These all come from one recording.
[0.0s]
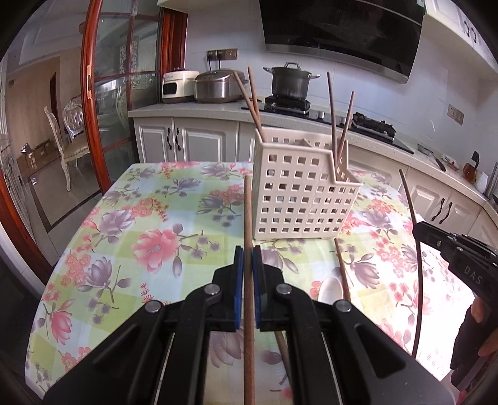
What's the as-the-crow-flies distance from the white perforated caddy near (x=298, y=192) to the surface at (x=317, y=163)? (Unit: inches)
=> Approx. 1.7 in
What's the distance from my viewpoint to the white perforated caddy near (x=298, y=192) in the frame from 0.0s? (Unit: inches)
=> Approx. 9.2 in
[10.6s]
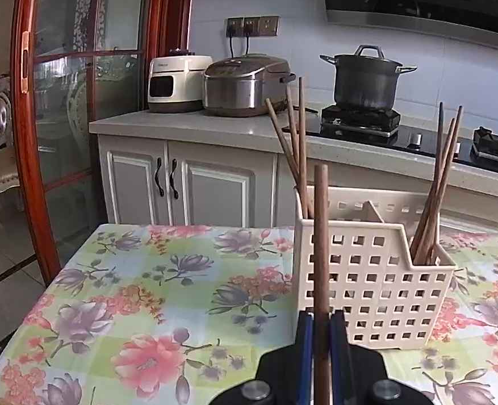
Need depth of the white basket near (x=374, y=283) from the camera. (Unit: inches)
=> Approx. 11.1 in
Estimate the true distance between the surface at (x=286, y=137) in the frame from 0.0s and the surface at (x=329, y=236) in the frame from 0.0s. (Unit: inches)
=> Approx. 6.7 in
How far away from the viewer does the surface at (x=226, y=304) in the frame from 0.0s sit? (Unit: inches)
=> Approx. 2.7 in
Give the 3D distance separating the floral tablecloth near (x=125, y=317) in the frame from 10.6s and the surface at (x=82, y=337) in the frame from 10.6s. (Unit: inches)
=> Approx. 2.3 in
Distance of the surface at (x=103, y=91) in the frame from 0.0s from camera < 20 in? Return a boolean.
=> False
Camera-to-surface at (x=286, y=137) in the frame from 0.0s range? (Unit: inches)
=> Approx. 10.5 in
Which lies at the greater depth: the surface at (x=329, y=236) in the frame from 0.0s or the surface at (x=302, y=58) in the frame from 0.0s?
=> The surface at (x=302, y=58) in the frame from 0.0s
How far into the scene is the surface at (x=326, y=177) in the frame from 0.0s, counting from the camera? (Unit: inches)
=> Approx. 8.8 in
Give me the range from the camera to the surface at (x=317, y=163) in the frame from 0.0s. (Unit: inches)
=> Approx. 8.3 in
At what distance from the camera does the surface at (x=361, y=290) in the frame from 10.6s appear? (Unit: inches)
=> Approx. 11.2 in
